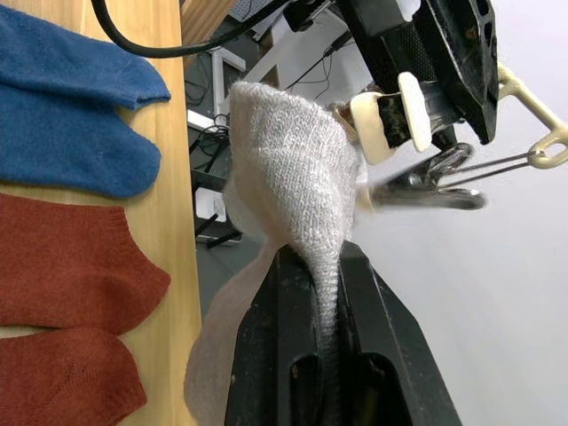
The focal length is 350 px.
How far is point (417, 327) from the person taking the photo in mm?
64

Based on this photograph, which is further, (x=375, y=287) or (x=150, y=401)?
(x=150, y=401)

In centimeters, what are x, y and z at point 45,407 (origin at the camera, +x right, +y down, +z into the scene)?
(-14.7, 12.1, 21.0)

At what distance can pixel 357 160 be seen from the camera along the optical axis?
0.337ft

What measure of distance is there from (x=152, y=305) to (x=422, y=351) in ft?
0.869

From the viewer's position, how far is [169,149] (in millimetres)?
358

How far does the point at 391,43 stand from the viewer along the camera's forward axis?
144 millimetres

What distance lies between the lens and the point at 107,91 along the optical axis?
1.000 ft

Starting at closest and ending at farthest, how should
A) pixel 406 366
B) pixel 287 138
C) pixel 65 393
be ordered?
pixel 406 366 < pixel 287 138 < pixel 65 393

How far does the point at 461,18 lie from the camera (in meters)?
0.128

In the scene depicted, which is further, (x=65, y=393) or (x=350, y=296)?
(x=65, y=393)

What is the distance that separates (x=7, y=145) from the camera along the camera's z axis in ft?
0.793

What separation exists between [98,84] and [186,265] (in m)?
0.183

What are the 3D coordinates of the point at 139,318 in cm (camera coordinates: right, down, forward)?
(-11.5, 8.6, 27.4)

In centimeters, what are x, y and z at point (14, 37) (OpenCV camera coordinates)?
(-22.3, -14.3, 28.3)

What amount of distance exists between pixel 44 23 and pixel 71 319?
0.259 meters

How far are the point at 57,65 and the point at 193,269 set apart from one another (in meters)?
0.215

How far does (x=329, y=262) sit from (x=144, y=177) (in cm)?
28.3

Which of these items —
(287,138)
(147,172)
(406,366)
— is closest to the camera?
(406,366)

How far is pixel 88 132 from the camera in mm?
293

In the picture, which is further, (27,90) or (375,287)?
(27,90)

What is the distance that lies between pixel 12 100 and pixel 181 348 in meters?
0.235

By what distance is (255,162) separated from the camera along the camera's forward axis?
3.49 inches
